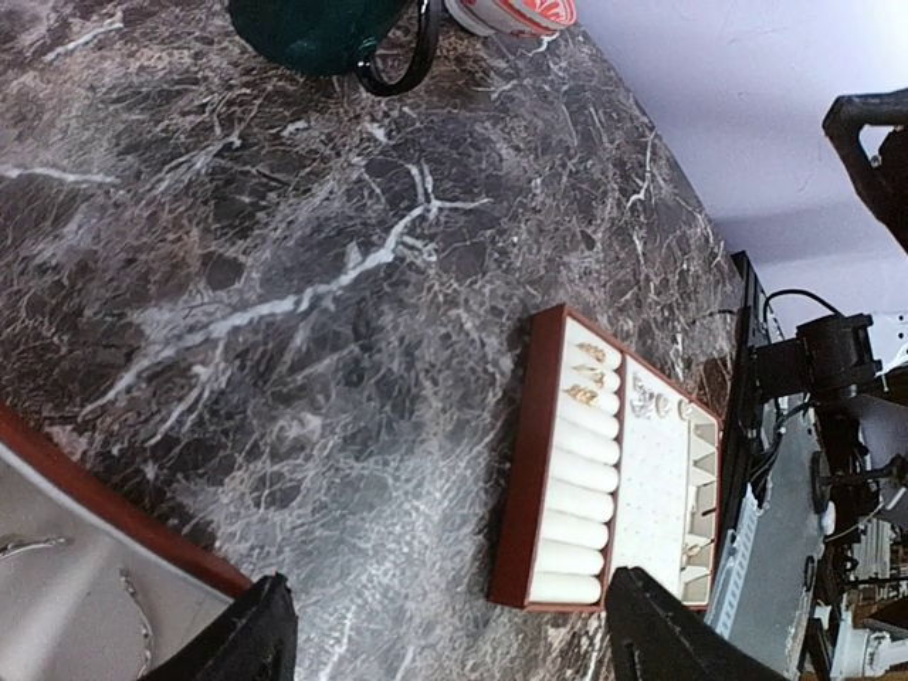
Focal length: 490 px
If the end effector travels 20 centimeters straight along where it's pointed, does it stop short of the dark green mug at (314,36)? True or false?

False.

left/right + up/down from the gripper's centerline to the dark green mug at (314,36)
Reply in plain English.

6.3 centimeters to the left and 14.0 centimeters up in the tool frame.

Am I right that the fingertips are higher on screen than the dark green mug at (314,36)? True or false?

False.

